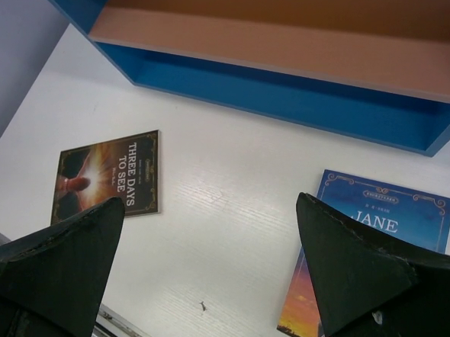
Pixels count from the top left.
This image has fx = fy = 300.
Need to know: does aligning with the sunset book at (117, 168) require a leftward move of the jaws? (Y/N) Y
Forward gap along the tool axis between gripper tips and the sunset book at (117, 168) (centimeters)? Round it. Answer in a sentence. The gripper's remaining advance to be level with the sunset book at (117, 168) is 24 cm.
